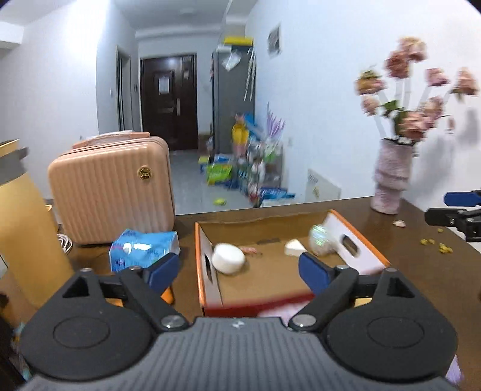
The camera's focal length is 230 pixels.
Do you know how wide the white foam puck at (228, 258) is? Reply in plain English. I'd put it at 6.2 cm.
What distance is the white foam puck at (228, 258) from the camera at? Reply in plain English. I'd estimate 41.6 cm.
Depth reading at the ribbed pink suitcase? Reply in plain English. It's about 42.6 cm away.
